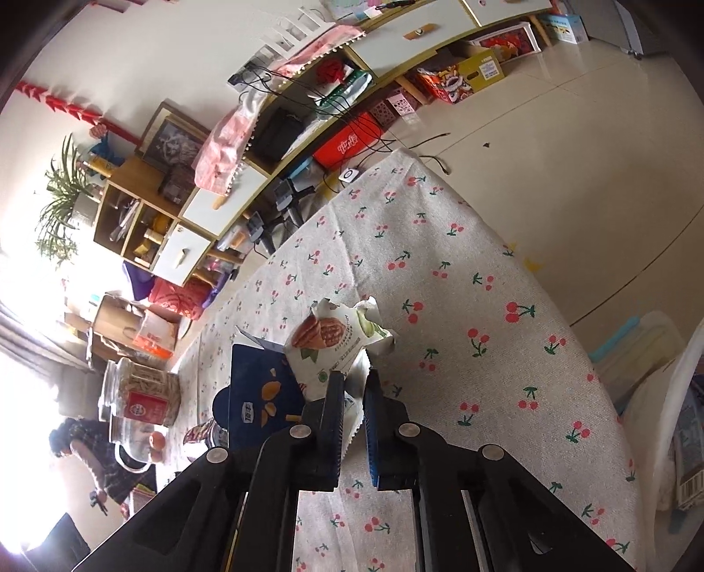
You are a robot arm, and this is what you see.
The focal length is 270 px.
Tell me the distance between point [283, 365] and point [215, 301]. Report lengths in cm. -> 133.5
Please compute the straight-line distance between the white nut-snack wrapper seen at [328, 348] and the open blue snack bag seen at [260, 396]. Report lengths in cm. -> 5.3
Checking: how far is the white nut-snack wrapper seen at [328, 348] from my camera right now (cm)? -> 16.6
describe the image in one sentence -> A black two-jaw gripper holds a snack wrapper over a cloth-covered table in a tilted view of a home room, with a low cabinet along the wall and a person near the bright window.
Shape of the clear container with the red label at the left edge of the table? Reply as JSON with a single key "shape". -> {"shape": "cylindrical"}
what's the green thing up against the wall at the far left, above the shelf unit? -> a potted plant with long thin leaves
